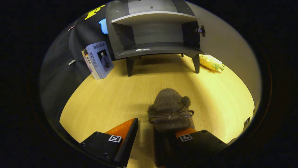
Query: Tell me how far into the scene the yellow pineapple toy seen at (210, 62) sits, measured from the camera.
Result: 30.6 centimeters
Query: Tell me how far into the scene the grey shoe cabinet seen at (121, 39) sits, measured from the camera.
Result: 25.6 centimeters
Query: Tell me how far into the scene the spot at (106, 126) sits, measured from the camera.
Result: 16.0 centimeters
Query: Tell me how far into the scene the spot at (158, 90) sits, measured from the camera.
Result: 25.8 centimeters
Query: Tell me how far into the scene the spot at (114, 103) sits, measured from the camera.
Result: 22.8 centimeters
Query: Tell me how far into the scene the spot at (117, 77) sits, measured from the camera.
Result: 36.6 centimeters
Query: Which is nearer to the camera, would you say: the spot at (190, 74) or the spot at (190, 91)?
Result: The spot at (190, 91)
